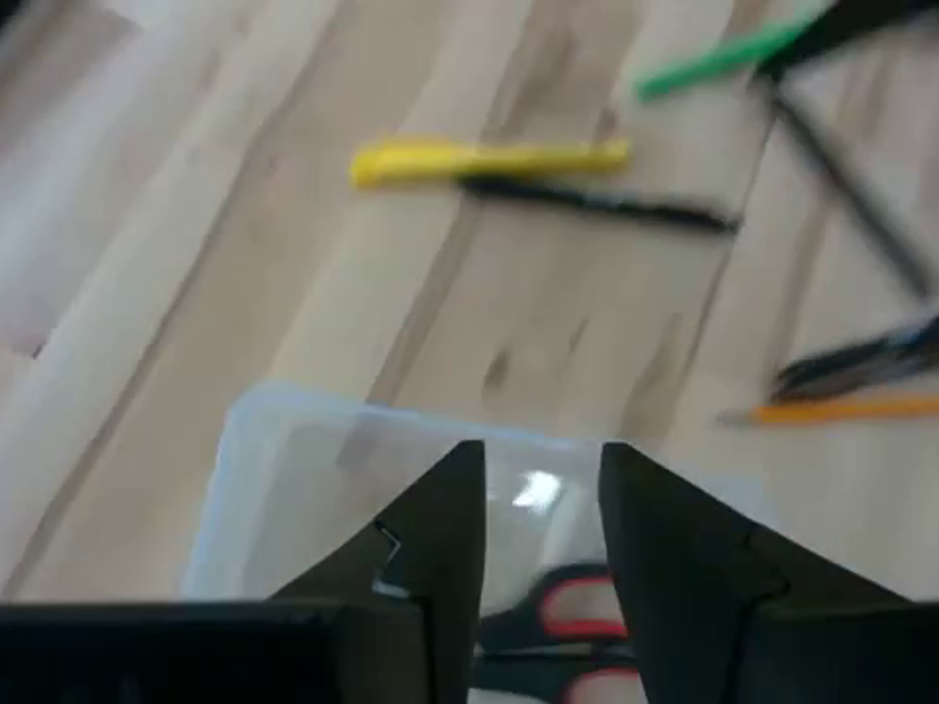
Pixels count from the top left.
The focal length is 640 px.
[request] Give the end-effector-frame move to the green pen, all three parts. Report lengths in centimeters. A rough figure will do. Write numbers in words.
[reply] right eleven centimetres / up nine centimetres / forward twenty-eight centimetres
